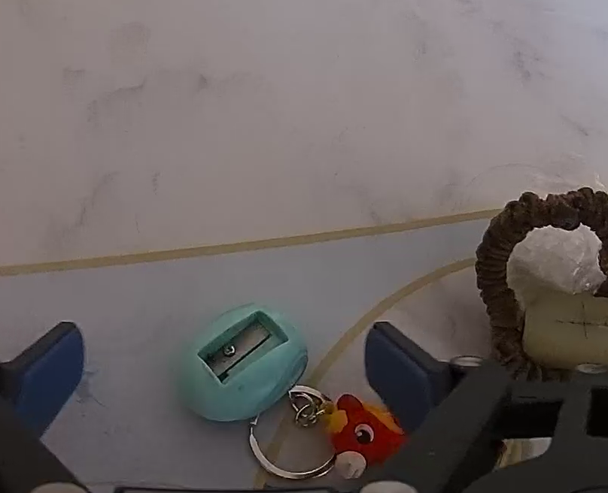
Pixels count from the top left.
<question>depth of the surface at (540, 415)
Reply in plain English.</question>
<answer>It's roughly 0.088m from the lens.</answer>
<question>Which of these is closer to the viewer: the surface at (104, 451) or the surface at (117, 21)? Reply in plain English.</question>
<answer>The surface at (104, 451), by the look of it.</answer>
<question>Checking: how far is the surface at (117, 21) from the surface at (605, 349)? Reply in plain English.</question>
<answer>Straight line: 0.261m.</answer>
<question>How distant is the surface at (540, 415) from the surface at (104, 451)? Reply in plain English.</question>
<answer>Roughly 0.119m in a straight line.</answer>
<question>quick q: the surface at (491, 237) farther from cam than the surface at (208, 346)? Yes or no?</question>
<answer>Yes</answer>
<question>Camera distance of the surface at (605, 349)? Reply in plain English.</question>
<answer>Around 0.169m.</answer>
